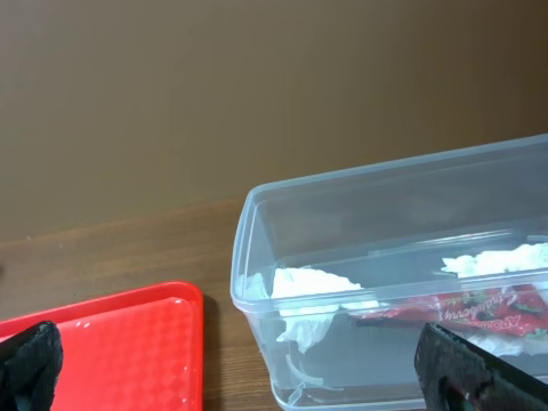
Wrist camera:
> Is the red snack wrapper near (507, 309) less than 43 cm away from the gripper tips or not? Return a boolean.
true
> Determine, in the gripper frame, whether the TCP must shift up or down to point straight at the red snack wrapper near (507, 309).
down
